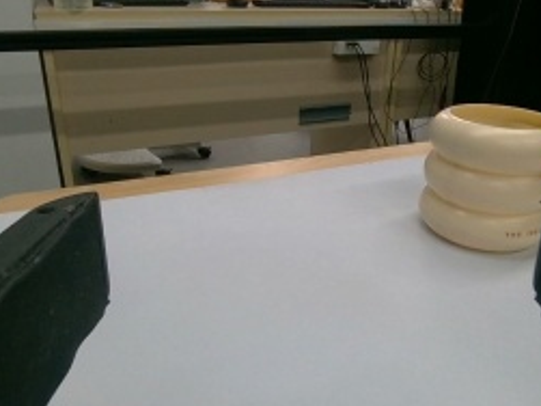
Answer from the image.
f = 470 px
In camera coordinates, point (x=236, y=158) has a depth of 2303 millimetres.
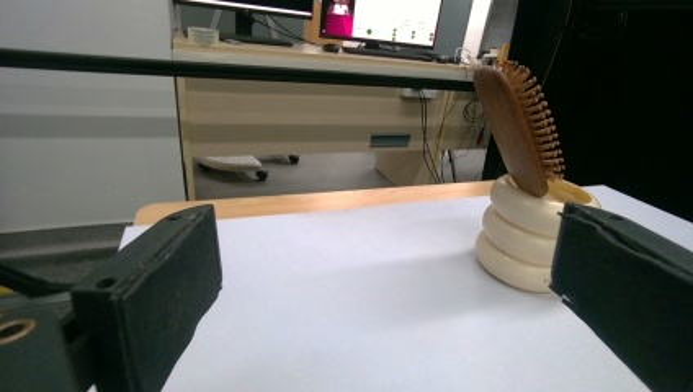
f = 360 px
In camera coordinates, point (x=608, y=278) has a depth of 77 millimetres.
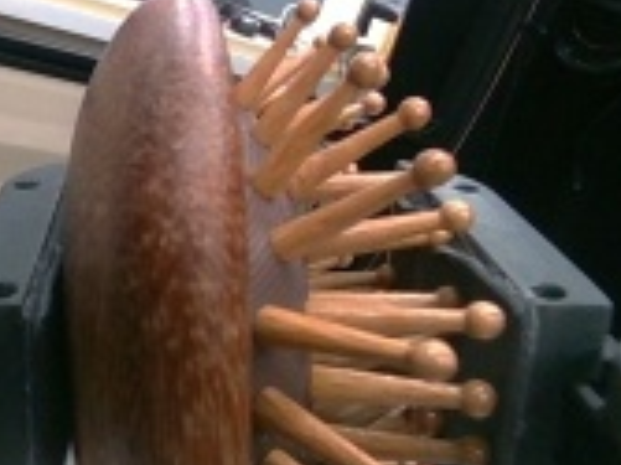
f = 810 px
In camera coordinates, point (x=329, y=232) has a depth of 98 millimetres.
